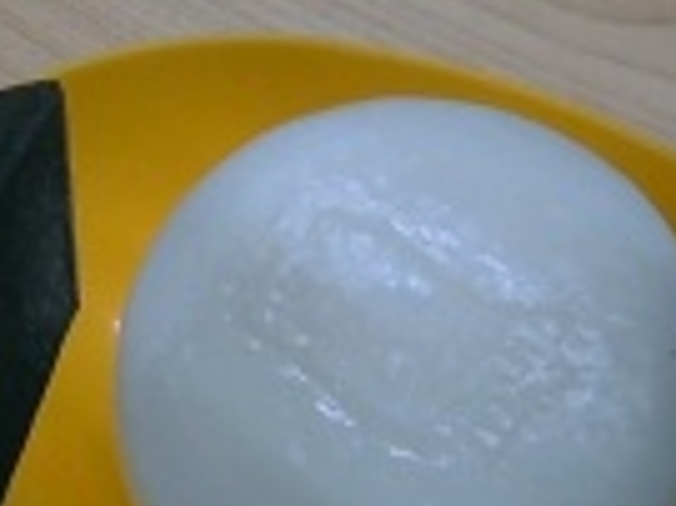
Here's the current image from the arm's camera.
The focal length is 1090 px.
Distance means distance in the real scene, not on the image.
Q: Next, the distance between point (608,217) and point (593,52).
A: ~3.6 inches.
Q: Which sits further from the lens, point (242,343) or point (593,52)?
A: Point (593,52).
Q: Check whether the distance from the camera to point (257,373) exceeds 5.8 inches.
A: No.
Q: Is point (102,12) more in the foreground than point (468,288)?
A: No.
